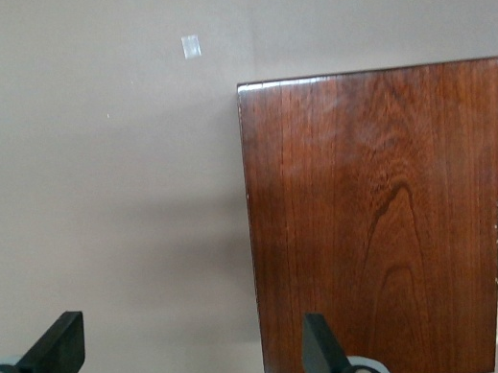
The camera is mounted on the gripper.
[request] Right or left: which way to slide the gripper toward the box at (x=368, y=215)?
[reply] right
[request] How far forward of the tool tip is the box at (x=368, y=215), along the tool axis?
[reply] 21.8 centimeters
